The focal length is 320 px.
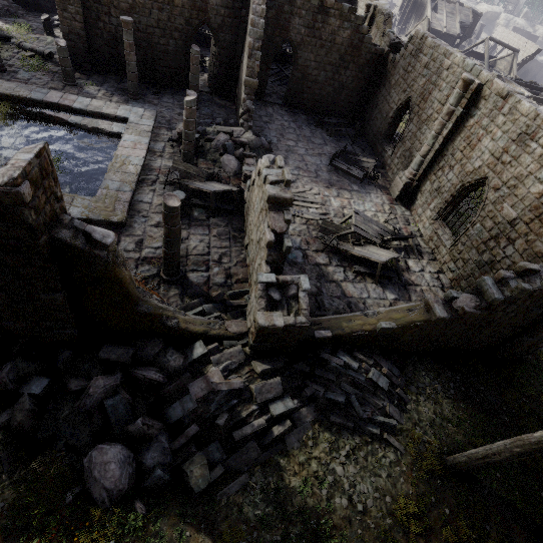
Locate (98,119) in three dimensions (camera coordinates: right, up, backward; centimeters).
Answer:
(-925, 814, -1744)

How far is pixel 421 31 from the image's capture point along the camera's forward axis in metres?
17.9

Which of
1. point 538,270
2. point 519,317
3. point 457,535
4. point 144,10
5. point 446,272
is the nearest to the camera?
point 457,535

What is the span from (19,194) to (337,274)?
1085 centimetres

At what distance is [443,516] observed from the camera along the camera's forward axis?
26.5 feet

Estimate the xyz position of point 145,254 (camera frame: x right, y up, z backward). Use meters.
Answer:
(-4.61, 0.60, -11.94)

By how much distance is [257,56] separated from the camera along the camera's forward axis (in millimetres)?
16620

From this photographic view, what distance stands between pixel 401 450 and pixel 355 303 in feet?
17.1

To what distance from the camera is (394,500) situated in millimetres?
8148

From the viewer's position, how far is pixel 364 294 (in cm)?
1302

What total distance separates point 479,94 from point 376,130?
8.79 m

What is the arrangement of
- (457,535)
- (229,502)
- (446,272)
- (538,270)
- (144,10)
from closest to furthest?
1. (229,502)
2. (457,535)
3. (538,270)
4. (446,272)
5. (144,10)

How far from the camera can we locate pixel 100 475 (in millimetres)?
6764

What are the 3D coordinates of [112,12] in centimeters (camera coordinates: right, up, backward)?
(-914, 1495, -1871)

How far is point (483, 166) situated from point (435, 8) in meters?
56.3

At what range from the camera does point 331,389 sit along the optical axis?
9.52 meters

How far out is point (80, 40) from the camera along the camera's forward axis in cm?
1934

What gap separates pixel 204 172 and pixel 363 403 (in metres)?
11.7

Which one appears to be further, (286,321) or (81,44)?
(81,44)

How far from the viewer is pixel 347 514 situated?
7698mm

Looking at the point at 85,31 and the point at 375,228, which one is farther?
the point at 85,31

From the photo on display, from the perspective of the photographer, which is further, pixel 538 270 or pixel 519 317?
pixel 519 317

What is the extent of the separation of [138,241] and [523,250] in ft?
47.0
